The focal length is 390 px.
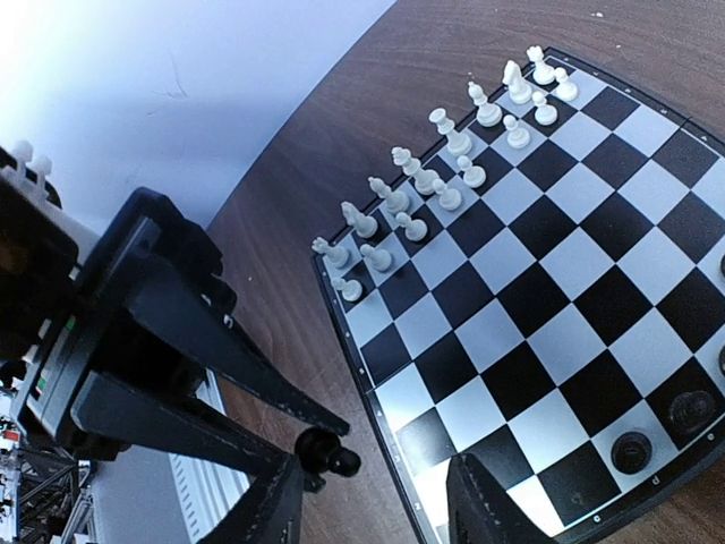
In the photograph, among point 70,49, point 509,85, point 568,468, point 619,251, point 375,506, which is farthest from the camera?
point 70,49

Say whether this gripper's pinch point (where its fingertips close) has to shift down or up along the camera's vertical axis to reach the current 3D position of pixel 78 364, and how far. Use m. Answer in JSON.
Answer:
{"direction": "up", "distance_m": 0.026}

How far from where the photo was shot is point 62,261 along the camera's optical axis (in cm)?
7.4

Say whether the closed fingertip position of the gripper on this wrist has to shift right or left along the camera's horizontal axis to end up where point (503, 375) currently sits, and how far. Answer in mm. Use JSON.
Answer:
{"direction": "right", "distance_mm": 70}

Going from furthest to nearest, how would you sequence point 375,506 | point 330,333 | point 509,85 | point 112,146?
point 112,146 → point 330,333 → point 509,85 → point 375,506

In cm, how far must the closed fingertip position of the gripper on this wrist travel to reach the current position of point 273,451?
3.9

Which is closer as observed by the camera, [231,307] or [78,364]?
[78,364]

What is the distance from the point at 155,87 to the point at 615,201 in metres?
0.583

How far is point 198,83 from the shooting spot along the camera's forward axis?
493 mm

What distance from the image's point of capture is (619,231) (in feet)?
0.578

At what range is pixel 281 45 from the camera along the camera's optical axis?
51.4 centimetres

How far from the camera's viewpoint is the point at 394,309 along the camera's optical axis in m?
0.254

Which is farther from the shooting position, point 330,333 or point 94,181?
point 94,181

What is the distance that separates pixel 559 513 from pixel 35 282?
21.6 centimetres

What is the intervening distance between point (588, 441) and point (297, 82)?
0.594 m

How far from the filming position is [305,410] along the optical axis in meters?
0.108

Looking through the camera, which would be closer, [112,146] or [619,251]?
[619,251]

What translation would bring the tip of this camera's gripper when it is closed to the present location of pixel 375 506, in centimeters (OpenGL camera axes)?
(0.3, -9.9, -12.6)

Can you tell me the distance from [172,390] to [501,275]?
0.179 meters

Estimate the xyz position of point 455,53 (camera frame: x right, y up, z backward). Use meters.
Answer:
(0.093, 0.227, -0.355)

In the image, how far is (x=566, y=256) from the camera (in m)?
0.192

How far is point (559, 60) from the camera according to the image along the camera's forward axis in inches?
9.63

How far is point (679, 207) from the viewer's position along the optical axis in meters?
0.156

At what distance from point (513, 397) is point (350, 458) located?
0.114 m

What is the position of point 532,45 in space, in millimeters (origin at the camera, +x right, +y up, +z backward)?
(152, 206, -291)

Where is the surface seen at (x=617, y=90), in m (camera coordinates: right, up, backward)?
(0.170, 0.122, -0.203)

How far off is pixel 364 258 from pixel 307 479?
204 millimetres
